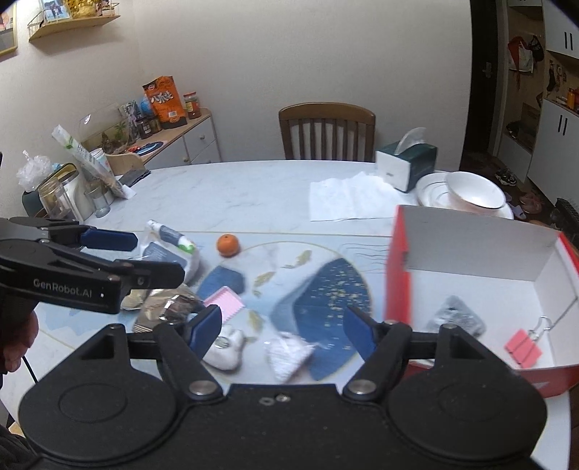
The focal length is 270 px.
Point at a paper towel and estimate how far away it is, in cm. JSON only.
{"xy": [347, 199], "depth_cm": 51.8}
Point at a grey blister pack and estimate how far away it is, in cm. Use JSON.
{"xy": [455, 316], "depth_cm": 28.4}
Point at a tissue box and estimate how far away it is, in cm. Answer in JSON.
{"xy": [406, 166], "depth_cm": 48.3}
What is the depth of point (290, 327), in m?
0.324
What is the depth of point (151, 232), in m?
0.404
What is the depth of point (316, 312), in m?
0.336
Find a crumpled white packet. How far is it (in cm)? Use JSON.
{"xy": [287, 356], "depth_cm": 26.7}
